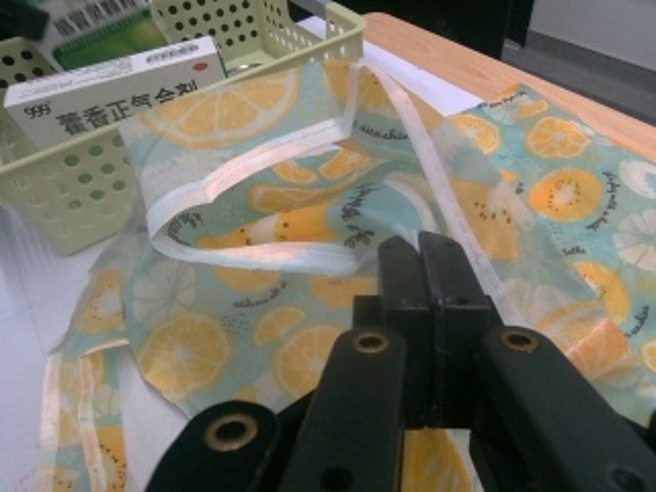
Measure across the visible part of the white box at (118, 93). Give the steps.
Real size ≈ 13.7 cm
Opposite edges: (15, 120), (221, 67)
Size in the image = √((221 − 15)² + (120 − 67)²) = 213 px
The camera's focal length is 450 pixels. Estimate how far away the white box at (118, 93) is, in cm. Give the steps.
Depth = focal length × real size / size in the image = 450 × 13.7 / 213 = 28.9 cm
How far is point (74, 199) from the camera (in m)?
0.297
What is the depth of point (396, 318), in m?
0.081
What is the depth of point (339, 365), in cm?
6.5
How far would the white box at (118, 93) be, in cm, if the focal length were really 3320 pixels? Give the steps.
Depth = focal length × real size / size in the image = 3320 × 13.7 / 213 = 213.5 cm
